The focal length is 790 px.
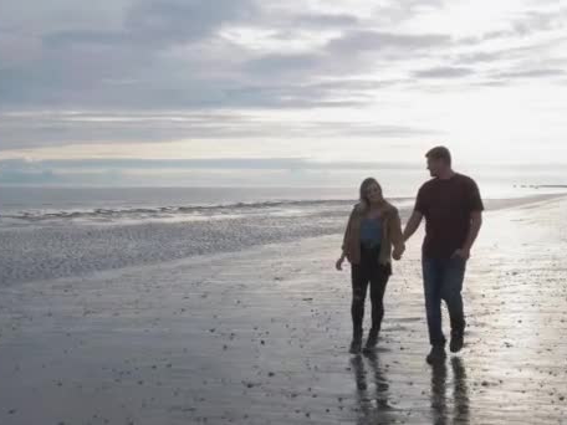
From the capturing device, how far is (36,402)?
6.92 metres

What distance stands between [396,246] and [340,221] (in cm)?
3523

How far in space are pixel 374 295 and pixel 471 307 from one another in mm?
3070

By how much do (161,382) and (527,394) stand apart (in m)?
3.34

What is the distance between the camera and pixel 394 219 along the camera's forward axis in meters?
8.72

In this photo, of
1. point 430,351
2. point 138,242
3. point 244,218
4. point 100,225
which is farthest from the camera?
point 244,218

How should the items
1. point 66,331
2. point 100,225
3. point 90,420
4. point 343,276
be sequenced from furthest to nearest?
point 100,225 > point 343,276 > point 66,331 > point 90,420

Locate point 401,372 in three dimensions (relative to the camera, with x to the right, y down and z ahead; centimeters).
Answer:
(114, 155, 763)

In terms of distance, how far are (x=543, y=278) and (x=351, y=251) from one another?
6829 mm

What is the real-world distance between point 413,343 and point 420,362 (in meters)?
1.01

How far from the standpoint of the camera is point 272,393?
699 cm

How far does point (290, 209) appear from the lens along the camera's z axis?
65.0m

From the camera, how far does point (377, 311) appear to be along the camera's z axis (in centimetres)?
891

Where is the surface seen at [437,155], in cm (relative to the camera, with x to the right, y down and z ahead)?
(158, -58, 808)

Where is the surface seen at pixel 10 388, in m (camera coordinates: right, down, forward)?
(-2.55, 1.64, 7.43)

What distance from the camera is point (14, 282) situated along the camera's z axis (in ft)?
55.2

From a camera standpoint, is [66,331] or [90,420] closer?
[90,420]

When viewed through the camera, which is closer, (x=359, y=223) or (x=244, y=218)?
(x=359, y=223)

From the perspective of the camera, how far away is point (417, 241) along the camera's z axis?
25317 millimetres

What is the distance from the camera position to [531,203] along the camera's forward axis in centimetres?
6146

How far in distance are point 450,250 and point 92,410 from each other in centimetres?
386

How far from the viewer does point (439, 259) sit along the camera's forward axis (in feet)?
26.9

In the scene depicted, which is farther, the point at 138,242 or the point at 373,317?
the point at 138,242
